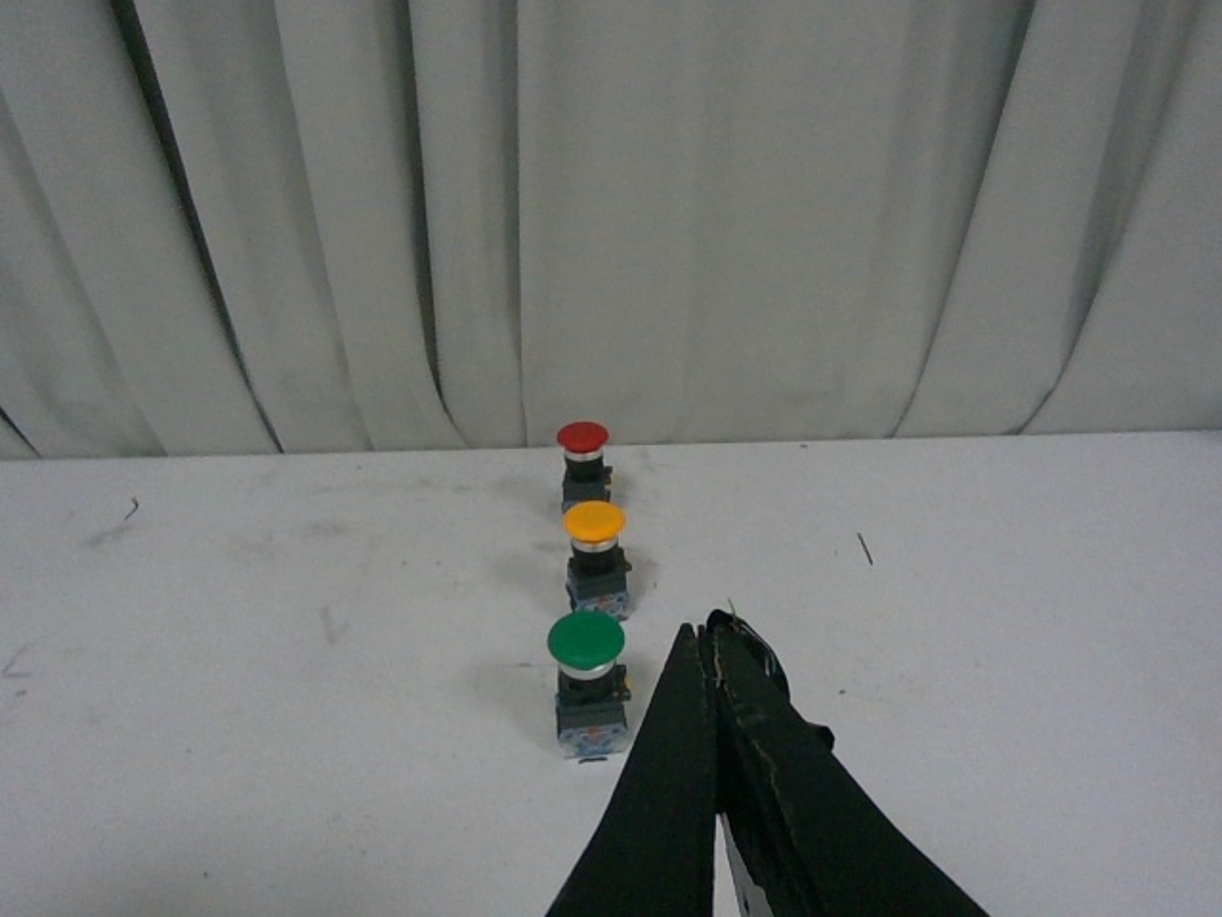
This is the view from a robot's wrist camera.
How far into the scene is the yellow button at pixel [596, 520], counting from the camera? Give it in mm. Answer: The yellow button at pixel [596, 520] sits 456 mm from the camera.
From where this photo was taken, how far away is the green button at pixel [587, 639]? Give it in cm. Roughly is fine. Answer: Along the camera's viewing axis, the green button at pixel [587, 639] is 39 cm out.
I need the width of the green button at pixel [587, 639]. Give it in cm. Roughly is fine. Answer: A grasp on the green button at pixel [587, 639] requires a jaw opening of about 4 cm.
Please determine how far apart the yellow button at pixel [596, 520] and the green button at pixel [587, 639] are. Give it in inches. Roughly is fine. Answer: distance from the yellow button at pixel [596, 520] to the green button at pixel [587, 639] is roughly 3 in
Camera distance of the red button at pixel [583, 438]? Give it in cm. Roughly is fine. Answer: Measured from the camera, the red button at pixel [583, 438] is 55 cm away.
